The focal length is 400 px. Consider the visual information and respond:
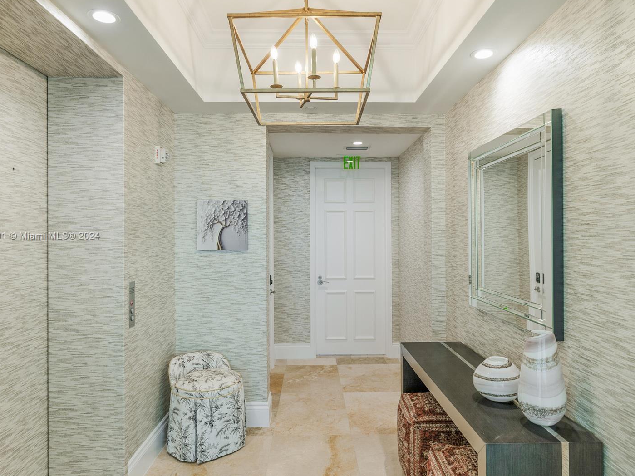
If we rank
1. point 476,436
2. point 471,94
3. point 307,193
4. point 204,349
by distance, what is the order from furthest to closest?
point 307,193 > point 204,349 > point 471,94 > point 476,436

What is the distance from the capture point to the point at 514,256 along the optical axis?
205 centimetres

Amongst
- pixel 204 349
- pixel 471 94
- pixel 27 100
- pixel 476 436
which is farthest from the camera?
pixel 204 349

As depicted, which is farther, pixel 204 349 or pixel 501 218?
pixel 204 349

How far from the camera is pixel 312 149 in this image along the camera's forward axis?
174 inches

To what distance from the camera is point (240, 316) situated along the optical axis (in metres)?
3.14

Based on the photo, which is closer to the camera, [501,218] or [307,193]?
[501,218]

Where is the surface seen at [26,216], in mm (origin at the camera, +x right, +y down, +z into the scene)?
(-1506, -113, 2044)

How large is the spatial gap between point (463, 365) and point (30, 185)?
2592 millimetres

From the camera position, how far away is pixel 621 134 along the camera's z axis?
1.37m

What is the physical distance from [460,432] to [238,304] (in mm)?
1798

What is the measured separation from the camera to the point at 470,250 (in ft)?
8.57

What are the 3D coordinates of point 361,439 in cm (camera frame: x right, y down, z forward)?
(33, 148, 291)

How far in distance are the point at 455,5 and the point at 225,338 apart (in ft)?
8.89

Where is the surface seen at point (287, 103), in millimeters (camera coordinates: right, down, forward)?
(-220, -988, 2902)

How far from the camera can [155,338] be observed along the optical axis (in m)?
2.76

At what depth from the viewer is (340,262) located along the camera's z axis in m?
4.99

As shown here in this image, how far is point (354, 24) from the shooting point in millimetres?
2652

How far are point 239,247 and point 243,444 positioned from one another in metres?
1.43

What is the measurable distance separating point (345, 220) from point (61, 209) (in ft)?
10.8

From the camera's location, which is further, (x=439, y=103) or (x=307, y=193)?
(x=307, y=193)

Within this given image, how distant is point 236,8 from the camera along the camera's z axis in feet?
8.09

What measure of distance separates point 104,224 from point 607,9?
2514 millimetres
